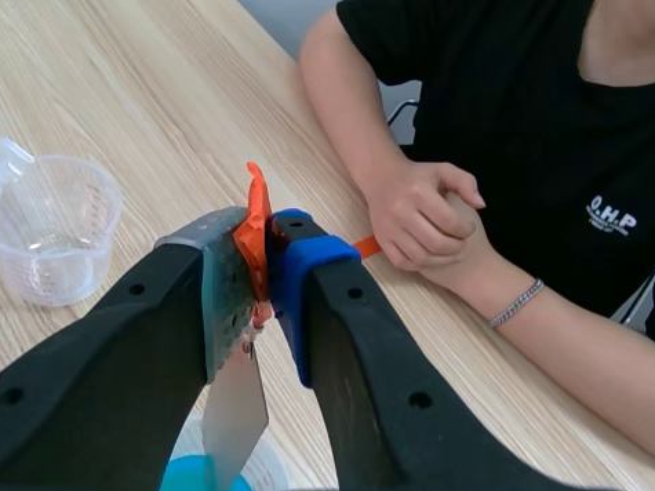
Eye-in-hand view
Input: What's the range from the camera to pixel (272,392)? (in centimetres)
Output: around 43.0 cm
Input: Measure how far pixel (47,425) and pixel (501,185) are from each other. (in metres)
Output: around 0.601 m
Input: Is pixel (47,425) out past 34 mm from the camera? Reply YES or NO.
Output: YES
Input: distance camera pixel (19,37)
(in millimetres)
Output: around 576 mm
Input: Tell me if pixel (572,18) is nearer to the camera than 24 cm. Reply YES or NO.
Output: NO
